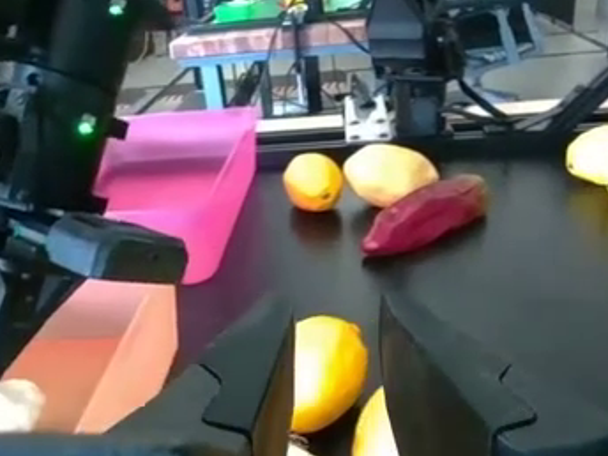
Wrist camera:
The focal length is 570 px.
lateral/vertical alignment correction for the garlic bulb
(in centimetres) The move is 16cm left and 14cm down.
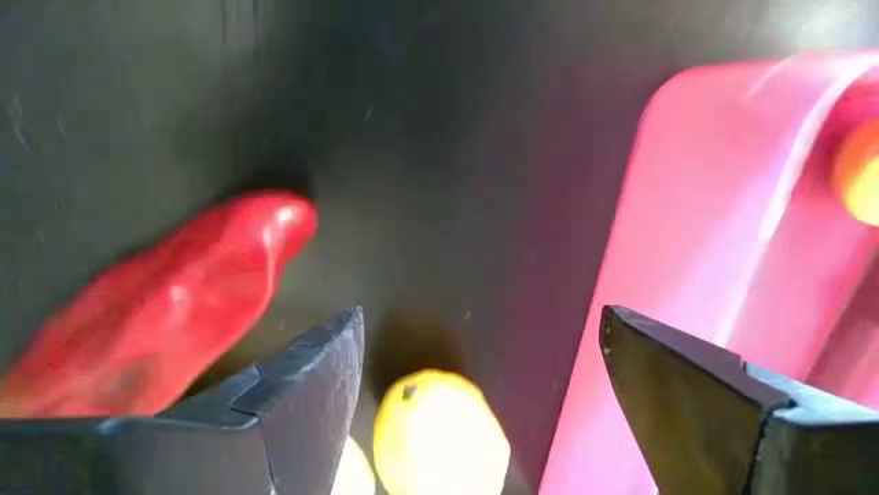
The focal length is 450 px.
lateral/vertical alignment correction for the lemon at column 440, row 433
(in centimetres) The move is 1cm left and 6cm down.
